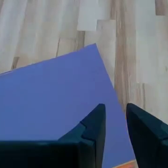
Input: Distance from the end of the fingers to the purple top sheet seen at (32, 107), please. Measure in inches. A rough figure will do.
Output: Around 9 in
